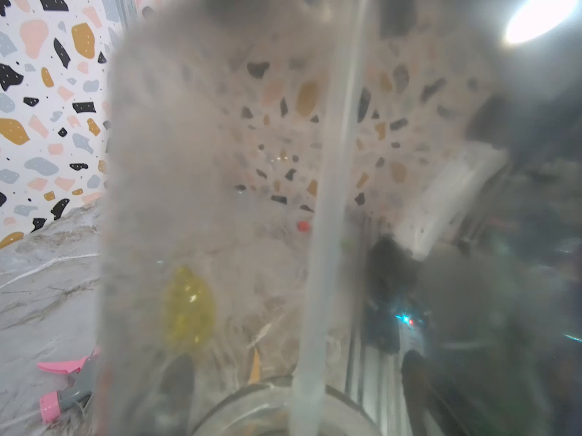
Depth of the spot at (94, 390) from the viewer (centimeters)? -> 32.6
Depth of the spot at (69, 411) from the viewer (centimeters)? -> 30.6
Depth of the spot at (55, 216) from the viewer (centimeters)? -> 62.7
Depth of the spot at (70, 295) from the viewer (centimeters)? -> 44.2
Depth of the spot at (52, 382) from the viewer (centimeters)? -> 33.5
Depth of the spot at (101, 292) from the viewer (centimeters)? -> 43.8
